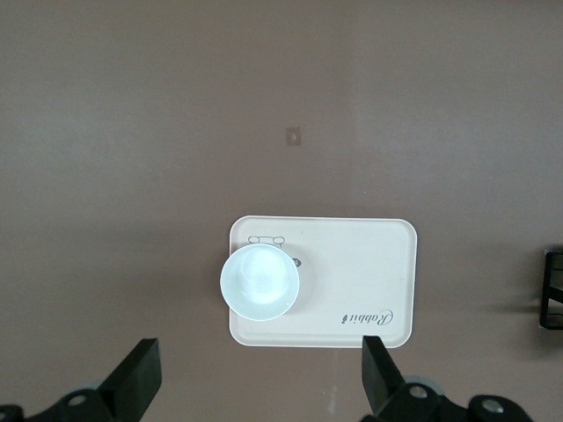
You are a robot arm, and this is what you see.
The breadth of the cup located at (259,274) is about 4.7 in.
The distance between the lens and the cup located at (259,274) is 21.7 in.
